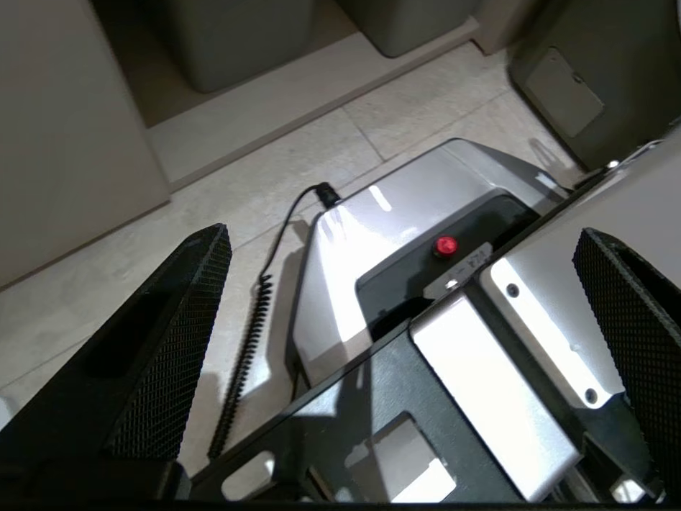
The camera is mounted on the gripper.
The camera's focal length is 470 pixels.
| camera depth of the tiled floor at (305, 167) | 90.8 centimetres |
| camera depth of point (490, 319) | 33.7 centimetres |
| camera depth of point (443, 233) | 59.9 centimetres |
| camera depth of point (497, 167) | 63.3 centimetres |
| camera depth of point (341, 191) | 90.4 centimetres |
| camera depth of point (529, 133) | 100.9 centimetres |
